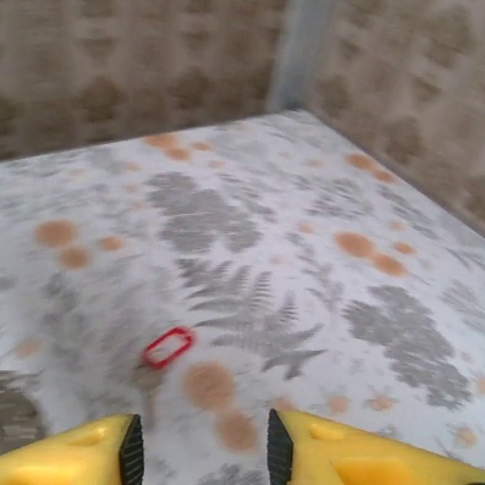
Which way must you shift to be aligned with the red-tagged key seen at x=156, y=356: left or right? left
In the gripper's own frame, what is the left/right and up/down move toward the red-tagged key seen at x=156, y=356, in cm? 3.3cm left; 15.7cm down
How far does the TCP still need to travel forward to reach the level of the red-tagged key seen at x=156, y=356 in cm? 23.1cm
